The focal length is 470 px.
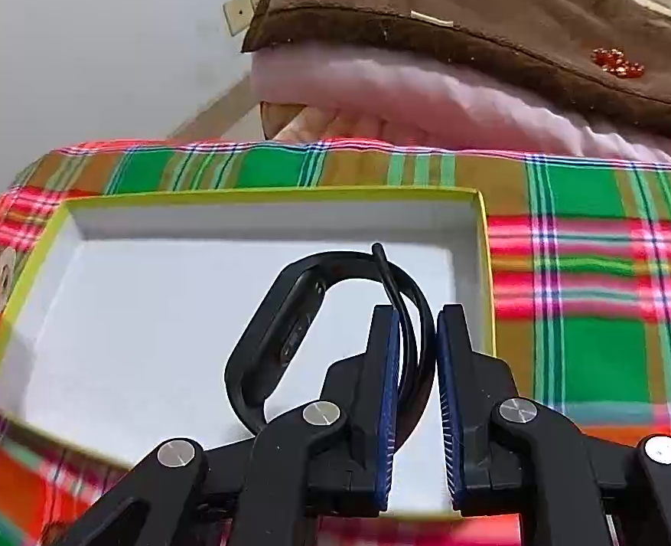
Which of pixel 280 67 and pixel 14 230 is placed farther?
pixel 280 67

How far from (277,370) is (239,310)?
0.392 feet

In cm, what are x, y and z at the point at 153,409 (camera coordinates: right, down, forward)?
(-9.6, 7.3, 22.7)

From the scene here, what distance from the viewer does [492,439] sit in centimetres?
7.4

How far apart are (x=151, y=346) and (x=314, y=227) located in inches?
4.53

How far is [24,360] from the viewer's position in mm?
258

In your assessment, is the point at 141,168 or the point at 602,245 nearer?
the point at 602,245

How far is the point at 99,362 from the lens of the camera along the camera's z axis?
25.1cm

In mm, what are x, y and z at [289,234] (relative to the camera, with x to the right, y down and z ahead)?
(-26, -21, 269)

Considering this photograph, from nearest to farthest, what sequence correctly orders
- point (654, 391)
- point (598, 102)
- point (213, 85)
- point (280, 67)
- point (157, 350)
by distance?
point (654, 391), point (157, 350), point (598, 102), point (280, 67), point (213, 85)

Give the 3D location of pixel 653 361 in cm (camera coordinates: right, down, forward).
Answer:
(14.5, 4.7, 18.2)

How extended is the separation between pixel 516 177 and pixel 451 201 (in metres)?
0.06

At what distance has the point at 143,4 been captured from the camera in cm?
84.9

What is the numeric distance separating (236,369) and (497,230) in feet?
0.56

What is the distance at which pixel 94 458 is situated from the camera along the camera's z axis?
8.50 inches

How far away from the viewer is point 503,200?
25.2 centimetres

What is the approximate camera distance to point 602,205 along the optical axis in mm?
235

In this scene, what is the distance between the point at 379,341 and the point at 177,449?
0.05 metres

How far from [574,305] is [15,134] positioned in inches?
38.76

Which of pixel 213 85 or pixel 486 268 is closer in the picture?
pixel 486 268

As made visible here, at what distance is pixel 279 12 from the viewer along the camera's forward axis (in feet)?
1.42

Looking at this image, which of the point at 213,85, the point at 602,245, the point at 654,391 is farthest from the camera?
the point at 213,85

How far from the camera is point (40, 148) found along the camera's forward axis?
820mm
